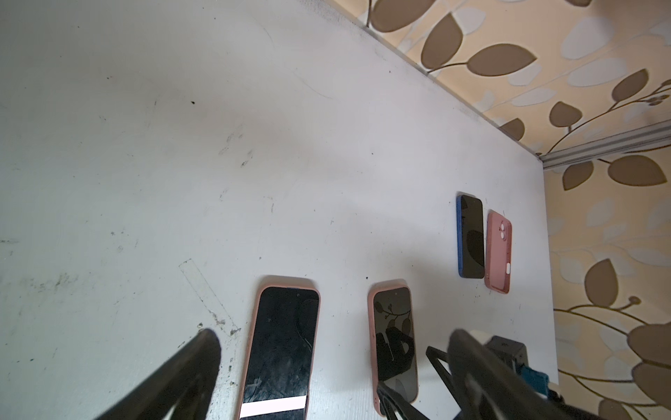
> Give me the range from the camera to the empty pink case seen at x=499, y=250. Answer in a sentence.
The distance between the lens and the empty pink case seen at x=499, y=250 is 50.0 cm.
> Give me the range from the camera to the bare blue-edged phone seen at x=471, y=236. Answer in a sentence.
The distance between the lens and the bare blue-edged phone seen at x=471, y=236 is 45.0 cm.
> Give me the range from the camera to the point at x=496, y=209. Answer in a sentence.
The distance between the lens and the point at x=496, y=209 is 52.4 cm.
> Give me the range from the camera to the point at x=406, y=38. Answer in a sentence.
The distance between the lens and the point at x=406, y=38 is 43.5 cm.
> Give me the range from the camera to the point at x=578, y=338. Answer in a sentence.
The distance between the lens and the point at x=578, y=338 is 59.2 cm.
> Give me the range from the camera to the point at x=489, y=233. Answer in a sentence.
The distance between the lens and the point at x=489, y=233 is 48.9 cm.
